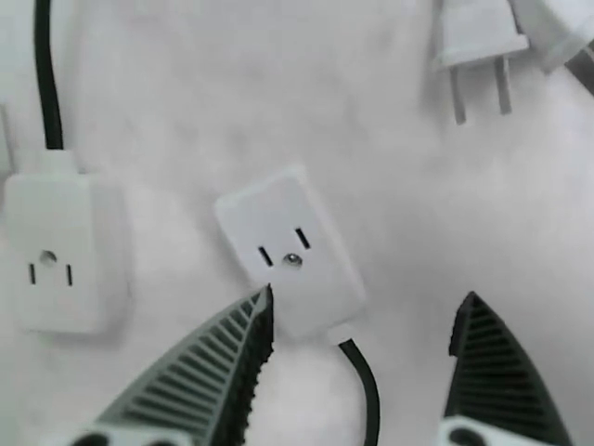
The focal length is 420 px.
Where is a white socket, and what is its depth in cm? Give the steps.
Location: (292, 251)
Edge pixels: (256, 184), (327, 328)
Apparent size = √((327 - 256)² + (328 - 184)²) = 161 px
Actual size ≈ 5.0 cm
Depth = focal length × actual size / apparent size = 420 × 5.0 / 161 = 13.0 cm
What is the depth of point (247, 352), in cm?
10.1
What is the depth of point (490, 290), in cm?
13.0
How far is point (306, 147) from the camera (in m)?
0.122
